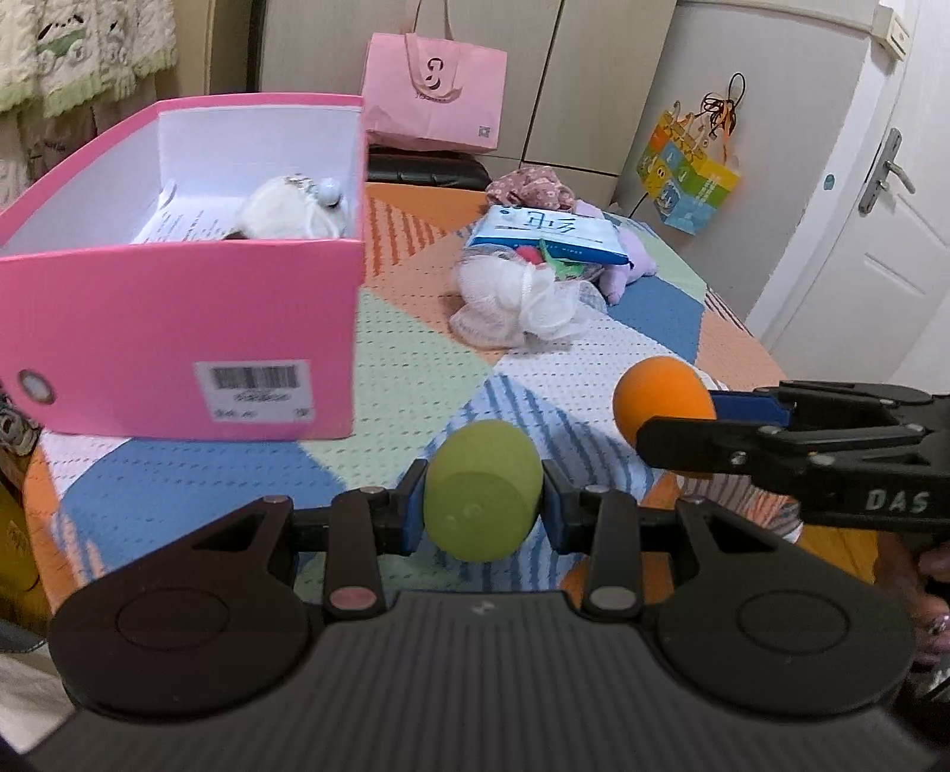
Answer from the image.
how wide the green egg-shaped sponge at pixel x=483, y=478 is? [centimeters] 3.4 cm
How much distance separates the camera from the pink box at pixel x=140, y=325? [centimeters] 13.2 cm
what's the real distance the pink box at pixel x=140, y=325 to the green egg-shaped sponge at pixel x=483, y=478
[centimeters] 13.9 cm
